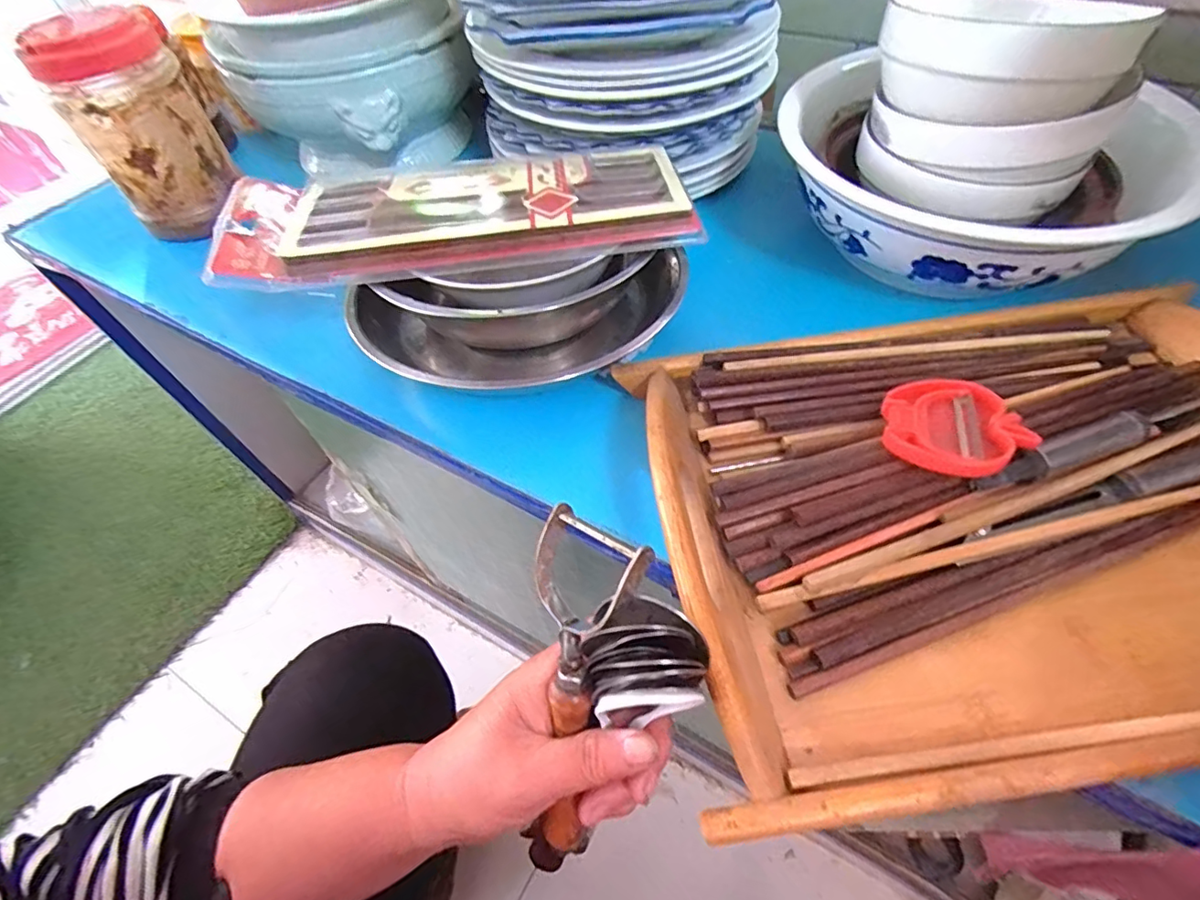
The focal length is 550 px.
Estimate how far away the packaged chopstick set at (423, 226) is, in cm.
36.1
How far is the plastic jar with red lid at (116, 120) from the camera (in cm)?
44.3
